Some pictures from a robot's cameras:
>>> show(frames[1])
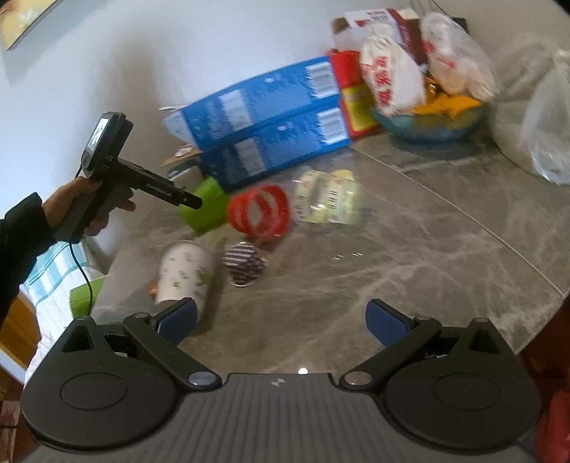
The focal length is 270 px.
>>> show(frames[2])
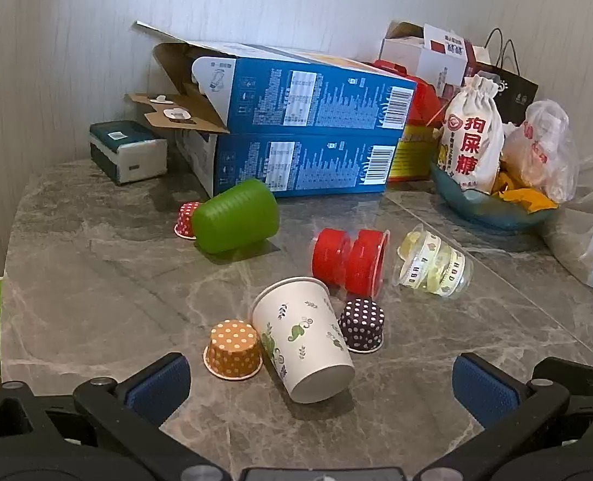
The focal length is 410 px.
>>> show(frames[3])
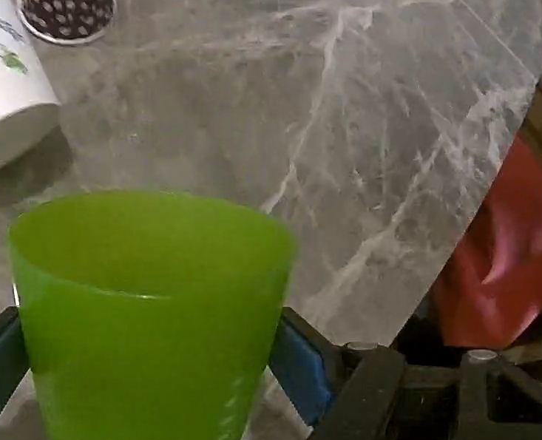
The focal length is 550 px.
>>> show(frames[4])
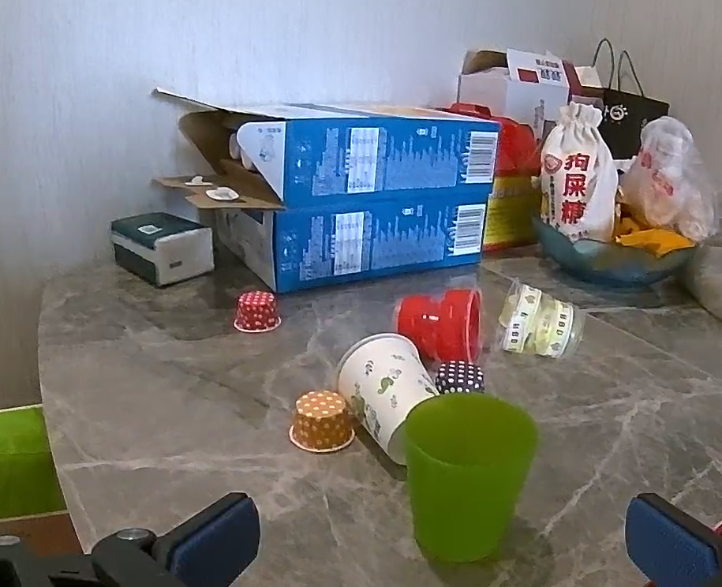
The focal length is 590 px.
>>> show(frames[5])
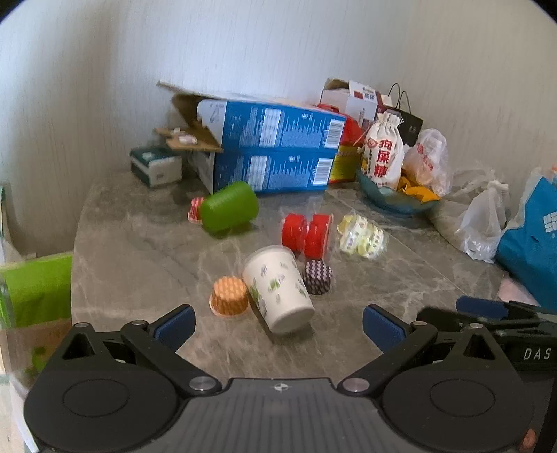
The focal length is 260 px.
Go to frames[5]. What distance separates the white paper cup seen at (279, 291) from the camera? 0.268 meters
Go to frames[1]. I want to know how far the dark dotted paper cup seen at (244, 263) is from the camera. 0.296 meters
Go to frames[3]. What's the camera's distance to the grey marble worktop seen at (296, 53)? 0.299 meters
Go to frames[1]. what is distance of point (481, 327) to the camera 0.070 meters
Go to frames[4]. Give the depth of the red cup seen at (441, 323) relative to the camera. 0.521 meters
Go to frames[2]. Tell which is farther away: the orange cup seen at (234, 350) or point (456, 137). Point (456, 137)
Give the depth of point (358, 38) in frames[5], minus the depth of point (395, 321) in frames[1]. 0.624 meters
